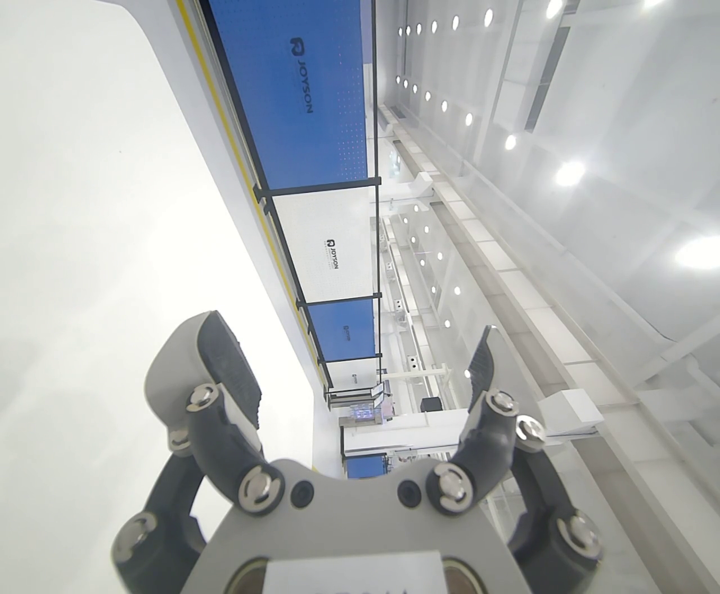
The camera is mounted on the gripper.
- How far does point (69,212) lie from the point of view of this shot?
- 0.19m
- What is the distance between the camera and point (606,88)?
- 2.26m
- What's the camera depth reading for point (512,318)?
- 4.02m
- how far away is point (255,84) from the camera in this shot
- 1.67m
